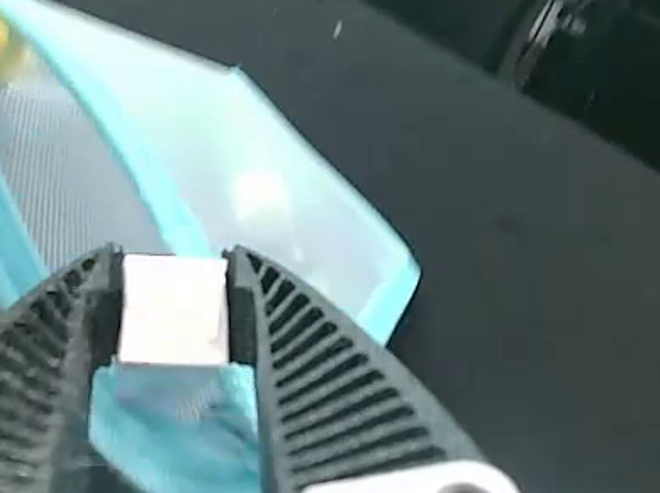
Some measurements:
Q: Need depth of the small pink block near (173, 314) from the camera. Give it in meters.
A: 0.124
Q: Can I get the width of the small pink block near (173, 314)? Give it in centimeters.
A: 1.7
